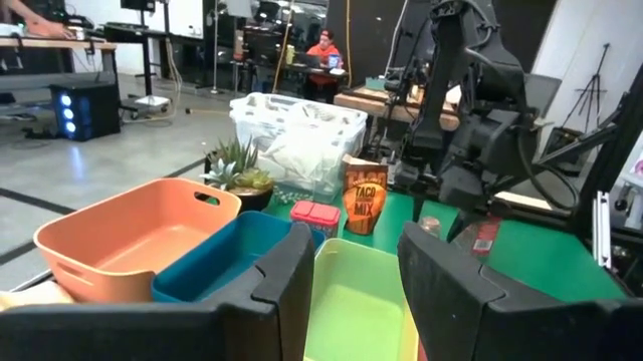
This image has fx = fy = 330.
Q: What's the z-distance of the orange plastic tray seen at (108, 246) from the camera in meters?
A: 0.429 m.
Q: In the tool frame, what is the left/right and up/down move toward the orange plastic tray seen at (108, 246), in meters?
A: 0.299 m to the left, 0.169 m down.
